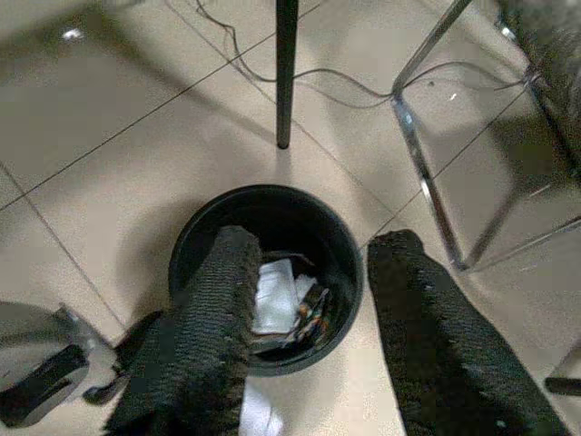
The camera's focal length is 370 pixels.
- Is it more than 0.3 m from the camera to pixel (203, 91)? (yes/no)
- yes
